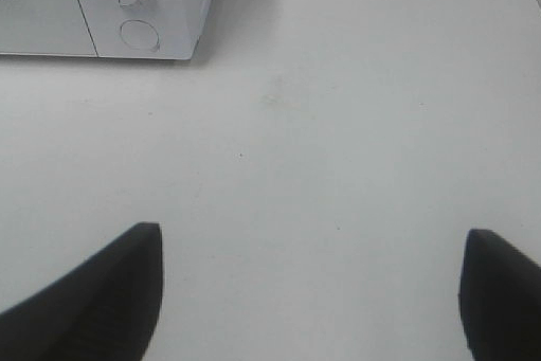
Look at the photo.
In the real world, how wide is the round door button at (140, 36)? -> Around 3.4cm
Estimate the camera's range to the round door button at (140, 36). -> Around 50.2cm
